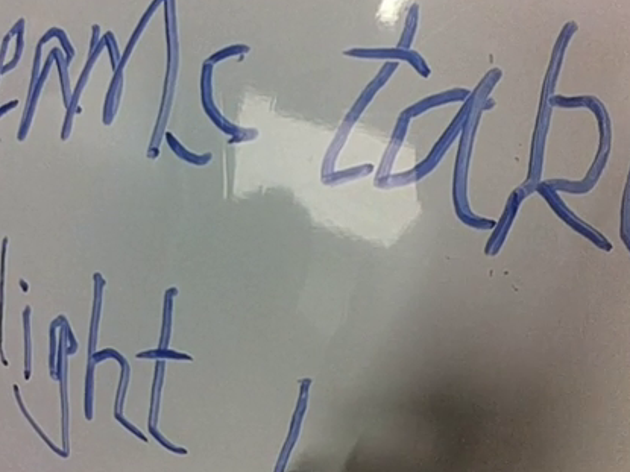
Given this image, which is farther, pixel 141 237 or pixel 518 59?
pixel 141 237

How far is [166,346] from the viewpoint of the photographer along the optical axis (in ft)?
0.440

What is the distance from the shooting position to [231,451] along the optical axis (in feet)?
0.441

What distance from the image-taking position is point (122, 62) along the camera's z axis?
0.124 metres

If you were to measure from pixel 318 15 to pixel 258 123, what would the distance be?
1.10 inches

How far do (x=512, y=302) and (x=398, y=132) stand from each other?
44mm

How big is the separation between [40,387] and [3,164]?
7.4 centimetres

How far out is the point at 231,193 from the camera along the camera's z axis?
12.2 cm

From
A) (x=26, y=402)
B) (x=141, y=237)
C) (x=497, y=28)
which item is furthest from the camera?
(x=26, y=402)

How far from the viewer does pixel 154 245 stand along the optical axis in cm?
13.0

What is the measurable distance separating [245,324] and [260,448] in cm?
3.6

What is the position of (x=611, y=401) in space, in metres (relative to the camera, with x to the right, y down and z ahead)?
(0.069, 0.038, 0.105)

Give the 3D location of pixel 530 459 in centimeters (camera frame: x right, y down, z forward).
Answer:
(5.3, 5.3, 11.2)

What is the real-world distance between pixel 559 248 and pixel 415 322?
3.6 centimetres

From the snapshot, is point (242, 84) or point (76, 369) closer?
point (242, 84)

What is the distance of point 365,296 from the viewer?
0.384ft

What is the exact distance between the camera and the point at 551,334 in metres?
0.107

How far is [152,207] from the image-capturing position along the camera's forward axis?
0.128m

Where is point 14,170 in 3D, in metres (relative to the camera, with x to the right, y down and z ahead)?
(-0.091, -0.020, 0.140)

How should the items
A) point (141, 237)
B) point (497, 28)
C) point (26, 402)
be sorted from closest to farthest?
point (497, 28) < point (141, 237) < point (26, 402)

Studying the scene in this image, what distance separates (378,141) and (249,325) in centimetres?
5.4

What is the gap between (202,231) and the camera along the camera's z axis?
125mm
